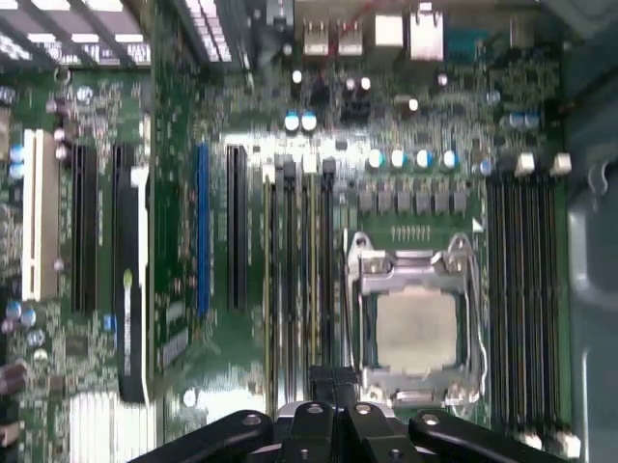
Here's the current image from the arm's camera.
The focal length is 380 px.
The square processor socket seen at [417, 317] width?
About 1.7in
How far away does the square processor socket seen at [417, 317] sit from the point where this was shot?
About 8.0in
